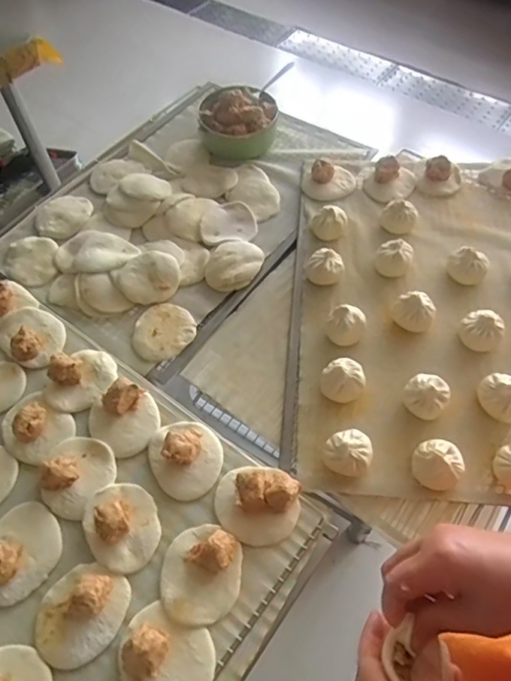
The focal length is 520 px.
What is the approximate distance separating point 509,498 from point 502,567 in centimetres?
28.2

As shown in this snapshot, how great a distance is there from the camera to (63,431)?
65.7cm

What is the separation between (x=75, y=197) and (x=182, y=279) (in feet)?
0.925

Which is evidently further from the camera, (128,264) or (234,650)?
(128,264)

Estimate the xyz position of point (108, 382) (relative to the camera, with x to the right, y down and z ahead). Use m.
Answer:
(-0.195, 0.055, 0.693)

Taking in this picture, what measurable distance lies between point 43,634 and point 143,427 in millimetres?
238

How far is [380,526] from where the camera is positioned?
59.5 cm

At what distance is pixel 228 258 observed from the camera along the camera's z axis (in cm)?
80.0

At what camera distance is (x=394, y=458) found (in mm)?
627

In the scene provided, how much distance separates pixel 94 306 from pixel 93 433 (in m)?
0.207

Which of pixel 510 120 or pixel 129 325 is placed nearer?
pixel 129 325

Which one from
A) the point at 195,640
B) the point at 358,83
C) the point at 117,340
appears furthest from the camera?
the point at 358,83

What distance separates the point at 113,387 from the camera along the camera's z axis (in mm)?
648

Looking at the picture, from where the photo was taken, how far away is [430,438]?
63.7cm

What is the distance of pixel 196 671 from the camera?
0.512 m

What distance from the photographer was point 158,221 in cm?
86.0

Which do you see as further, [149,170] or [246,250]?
[149,170]

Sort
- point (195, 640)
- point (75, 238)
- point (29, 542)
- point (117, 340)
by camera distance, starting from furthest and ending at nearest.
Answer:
point (75, 238) > point (117, 340) > point (29, 542) > point (195, 640)

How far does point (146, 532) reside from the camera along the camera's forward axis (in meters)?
0.583

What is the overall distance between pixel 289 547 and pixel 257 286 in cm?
38.7

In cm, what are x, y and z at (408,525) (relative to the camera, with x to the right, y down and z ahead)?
(17.3, 21.0, 59.1)

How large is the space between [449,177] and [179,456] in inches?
25.61

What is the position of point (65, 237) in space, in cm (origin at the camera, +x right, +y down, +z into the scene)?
(-31.3, -16.9, 86.1)
